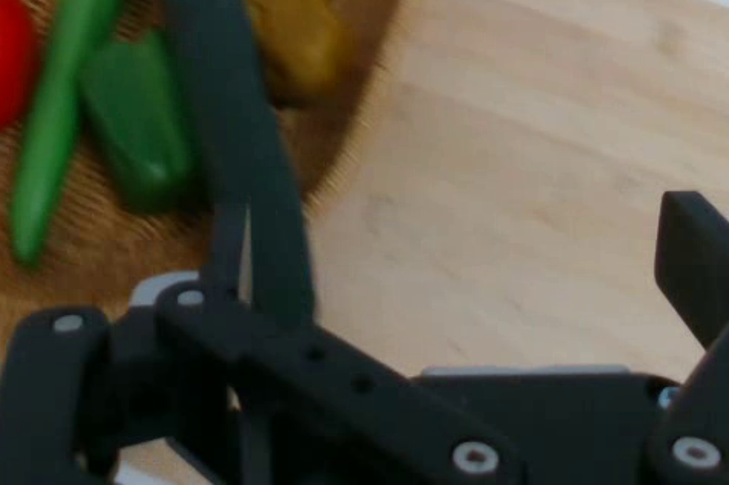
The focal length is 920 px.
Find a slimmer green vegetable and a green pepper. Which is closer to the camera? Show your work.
Slimmer green vegetable: at (78, 57), depth ≈ 48.5 cm
Green pepper: at (141, 120), depth ≈ 43.1 cm
Compare the depths: 43.1 < 48.5
Closer: green pepper
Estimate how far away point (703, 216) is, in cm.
16.5
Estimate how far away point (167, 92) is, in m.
0.436
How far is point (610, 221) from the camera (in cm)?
48.6
